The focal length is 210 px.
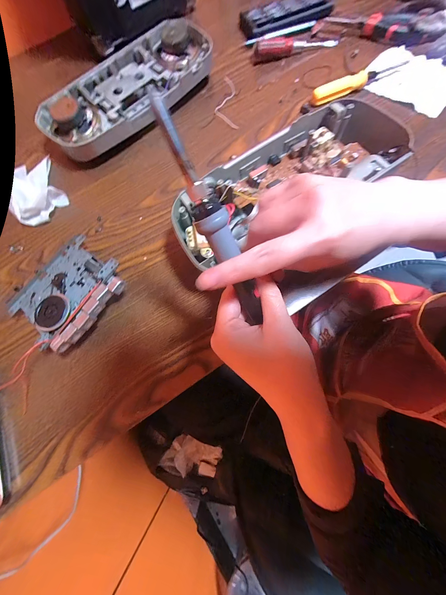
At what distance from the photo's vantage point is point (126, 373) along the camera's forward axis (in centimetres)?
24.5

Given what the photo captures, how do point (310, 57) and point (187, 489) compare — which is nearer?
point (310, 57)

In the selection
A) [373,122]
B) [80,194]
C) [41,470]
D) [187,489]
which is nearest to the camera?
[41,470]

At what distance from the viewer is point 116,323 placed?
10.26 inches

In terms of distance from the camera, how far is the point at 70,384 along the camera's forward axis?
0.241m

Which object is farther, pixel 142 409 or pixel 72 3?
pixel 72 3

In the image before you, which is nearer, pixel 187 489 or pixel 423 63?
pixel 423 63

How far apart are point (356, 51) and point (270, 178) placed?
0.317m

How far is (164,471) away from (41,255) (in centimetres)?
65.4

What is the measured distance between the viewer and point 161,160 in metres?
0.326

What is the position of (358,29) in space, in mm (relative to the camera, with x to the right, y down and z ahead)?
(225, -444, 356)

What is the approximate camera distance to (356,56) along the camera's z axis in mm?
362

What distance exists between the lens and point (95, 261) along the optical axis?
0.257 metres

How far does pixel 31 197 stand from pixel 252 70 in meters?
0.405

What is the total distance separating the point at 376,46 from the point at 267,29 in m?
0.184

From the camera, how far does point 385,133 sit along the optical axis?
0.871 ft

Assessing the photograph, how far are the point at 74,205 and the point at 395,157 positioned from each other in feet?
1.402

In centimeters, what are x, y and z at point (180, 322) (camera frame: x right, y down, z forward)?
(-5.1, 3.0, 25.6)

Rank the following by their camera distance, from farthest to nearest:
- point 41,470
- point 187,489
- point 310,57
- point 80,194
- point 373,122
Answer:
point 187,489, point 310,57, point 80,194, point 373,122, point 41,470

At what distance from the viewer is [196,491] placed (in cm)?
67.8

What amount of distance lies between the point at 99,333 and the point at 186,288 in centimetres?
11.7

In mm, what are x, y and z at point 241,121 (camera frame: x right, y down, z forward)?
(28, -276, 337)

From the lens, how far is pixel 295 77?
355mm
